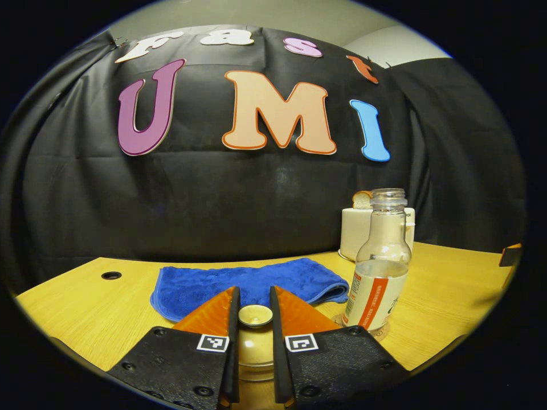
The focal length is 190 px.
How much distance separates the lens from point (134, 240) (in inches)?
15.52

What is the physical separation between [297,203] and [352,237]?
0.189 metres

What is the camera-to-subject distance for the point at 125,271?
1.032ft

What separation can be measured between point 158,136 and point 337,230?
0.598 metres

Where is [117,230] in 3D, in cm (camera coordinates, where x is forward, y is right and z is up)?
(37.4, -43.9, -8.0)

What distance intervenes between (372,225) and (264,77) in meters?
0.586

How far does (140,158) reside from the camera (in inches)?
15.05

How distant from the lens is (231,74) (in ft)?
1.395

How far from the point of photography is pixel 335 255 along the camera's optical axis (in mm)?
519

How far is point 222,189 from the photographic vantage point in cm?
45.2

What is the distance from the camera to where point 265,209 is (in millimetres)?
487

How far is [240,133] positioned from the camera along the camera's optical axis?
446 mm

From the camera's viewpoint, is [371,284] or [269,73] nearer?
[371,284]

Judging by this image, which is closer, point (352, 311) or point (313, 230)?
point (352, 311)

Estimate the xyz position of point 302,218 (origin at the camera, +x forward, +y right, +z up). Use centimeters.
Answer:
(52.0, 8.4, -4.3)

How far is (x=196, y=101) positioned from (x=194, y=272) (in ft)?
1.646

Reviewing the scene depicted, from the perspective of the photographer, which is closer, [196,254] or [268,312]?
[268,312]
